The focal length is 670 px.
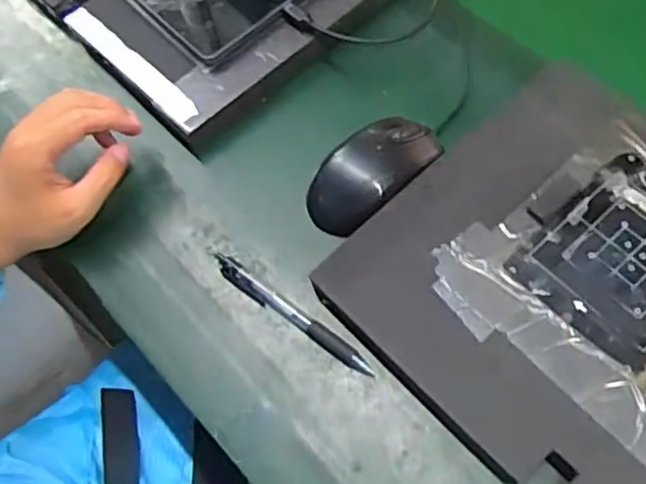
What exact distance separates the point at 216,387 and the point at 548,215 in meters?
0.252

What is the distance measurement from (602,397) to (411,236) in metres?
0.153

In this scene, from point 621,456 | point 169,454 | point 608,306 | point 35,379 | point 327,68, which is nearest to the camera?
point 621,456

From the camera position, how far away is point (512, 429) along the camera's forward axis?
40.9 centimetres

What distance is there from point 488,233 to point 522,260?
29 mm

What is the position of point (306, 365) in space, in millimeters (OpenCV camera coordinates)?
(-11, 83, 450)

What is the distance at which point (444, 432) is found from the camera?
0.419 meters

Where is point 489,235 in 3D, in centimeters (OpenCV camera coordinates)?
(11.2, -0.5, 45.2)

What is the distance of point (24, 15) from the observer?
0.601 m

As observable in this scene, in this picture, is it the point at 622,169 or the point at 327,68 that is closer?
the point at 622,169

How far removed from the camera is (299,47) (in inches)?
21.27

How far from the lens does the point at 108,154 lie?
18.97 inches

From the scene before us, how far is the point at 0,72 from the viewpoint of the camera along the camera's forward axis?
583mm

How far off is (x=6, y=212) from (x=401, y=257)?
10.86 inches

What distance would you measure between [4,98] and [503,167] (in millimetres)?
419

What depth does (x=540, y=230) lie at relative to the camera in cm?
44.9

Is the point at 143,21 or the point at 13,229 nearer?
the point at 13,229

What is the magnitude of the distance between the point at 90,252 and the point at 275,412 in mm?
195

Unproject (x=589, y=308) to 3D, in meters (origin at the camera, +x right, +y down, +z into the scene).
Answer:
(0.169, 0.042, 0.424)

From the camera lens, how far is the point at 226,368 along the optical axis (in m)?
0.452

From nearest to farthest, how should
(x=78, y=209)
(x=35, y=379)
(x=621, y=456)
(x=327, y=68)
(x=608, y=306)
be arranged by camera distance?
(x=621, y=456) → (x=608, y=306) → (x=78, y=209) → (x=327, y=68) → (x=35, y=379)

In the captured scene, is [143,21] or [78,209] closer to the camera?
[78,209]

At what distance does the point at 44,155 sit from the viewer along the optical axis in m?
0.448
